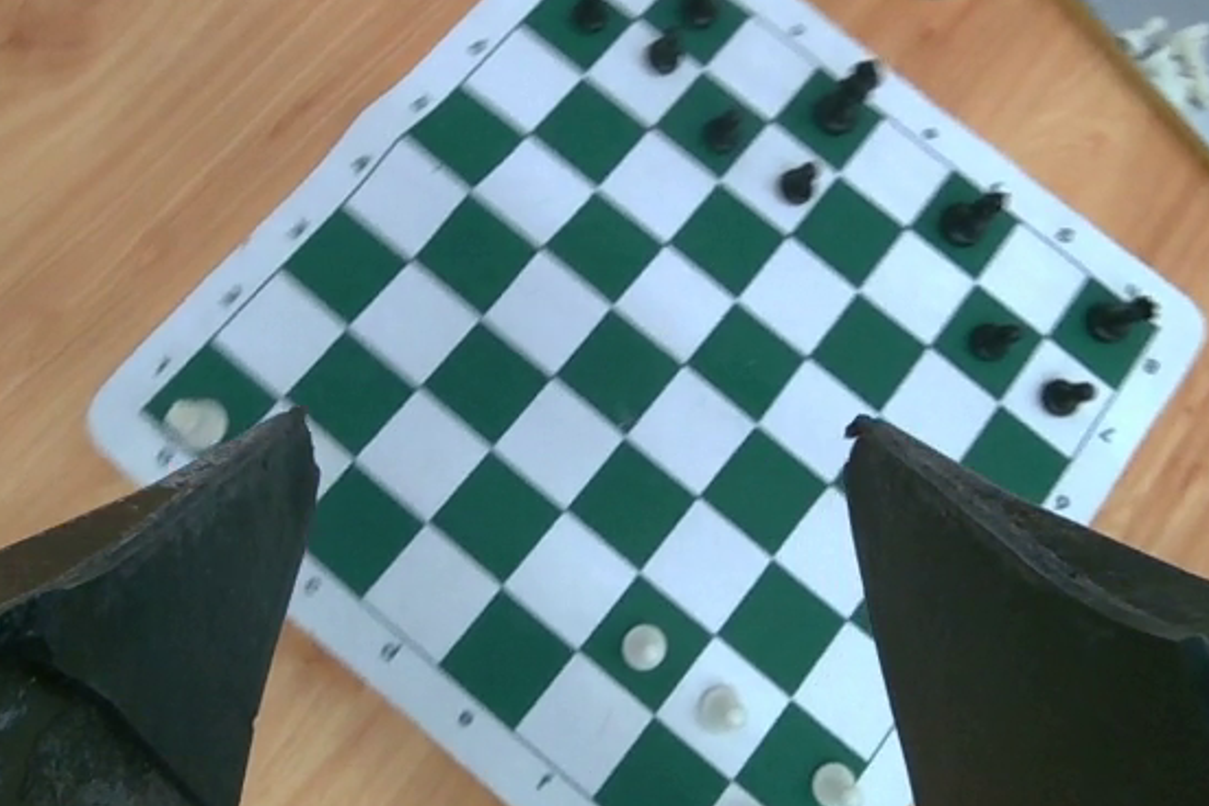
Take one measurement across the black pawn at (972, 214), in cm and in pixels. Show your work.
True size ~ 2.8 cm
Edge pixels: (947, 240), (997, 190)
Size in the image = sqrt((997 - 947)**2 + (240 - 190)**2) = 71 px
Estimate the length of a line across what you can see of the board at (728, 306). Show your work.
True size ~ 33.3 cm
Edge pixels: (413, 716), (903, 80)
Size in the image = sqrt((903 - 413)**2 + (716 - 80)**2) = 803 px
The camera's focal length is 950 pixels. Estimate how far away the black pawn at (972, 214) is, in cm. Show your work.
Depth = focal length * true size / size in the image = 950 * 2.8 / 71 = 37.5 cm
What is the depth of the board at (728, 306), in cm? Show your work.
Depth = focal length * true size / size in the image = 950 * 33.3 / 803 = 39.4 cm
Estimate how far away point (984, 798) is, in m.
0.10
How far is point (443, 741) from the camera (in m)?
0.34
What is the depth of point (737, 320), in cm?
38.9
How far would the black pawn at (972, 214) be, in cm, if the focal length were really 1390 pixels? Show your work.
Depth = focal length * true size / size in the image = 1390 * 2.8 / 71 = 54.8 cm
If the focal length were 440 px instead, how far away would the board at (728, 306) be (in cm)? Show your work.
Depth = focal length * true size / size in the image = 440 * 33.3 / 803 = 18.2 cm
